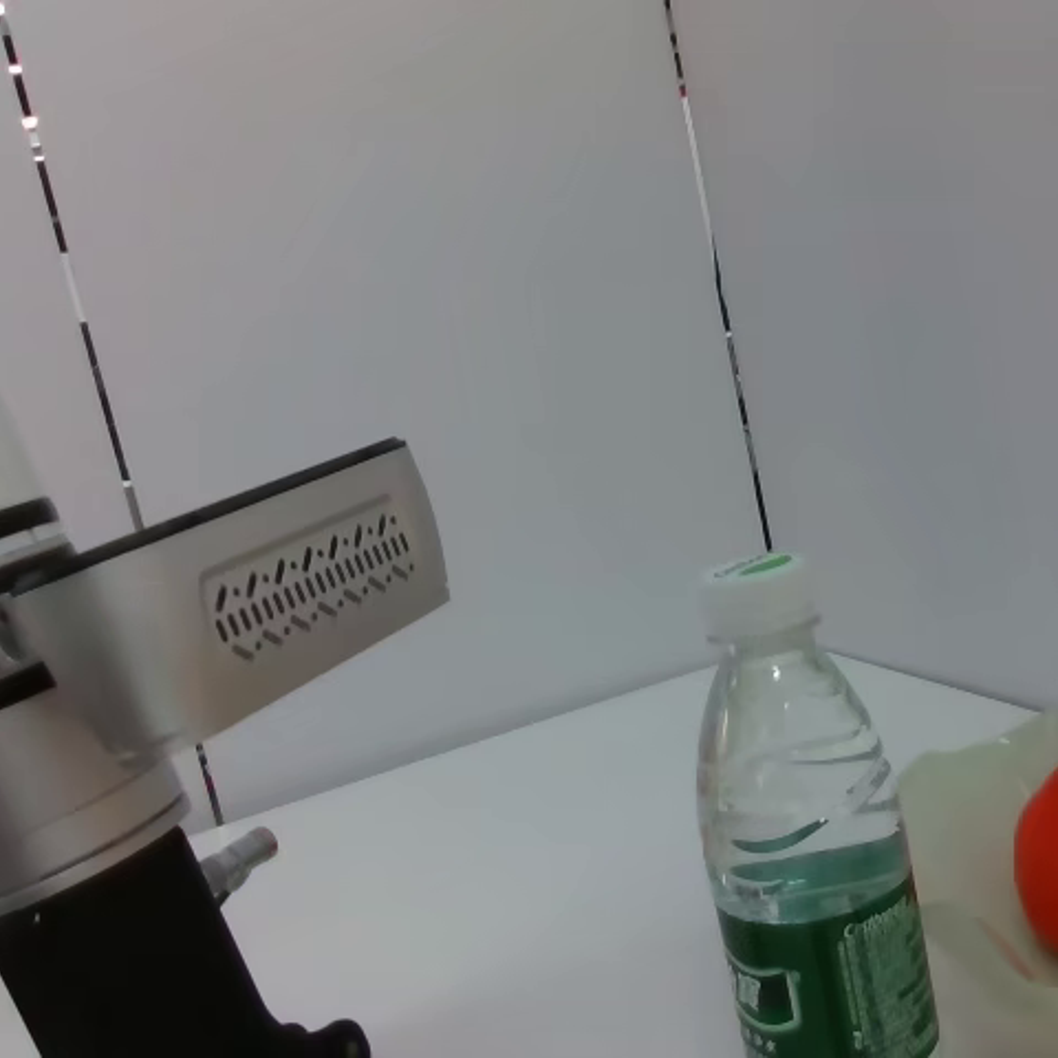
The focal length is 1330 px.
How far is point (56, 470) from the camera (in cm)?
78.0
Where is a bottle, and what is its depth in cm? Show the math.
Location: (796, 803)
Edges: (702, 833), (895, 796)
Apparent size = √((895 - 702)² + (833 - 796)²) = 197 px
True size ≈ 5.6 cm
Distance from the camera = focal length × true size / apparent size = 1330 × 5.6 / 197 = 37.8 cm
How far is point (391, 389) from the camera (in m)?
0.850
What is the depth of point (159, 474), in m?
0.802
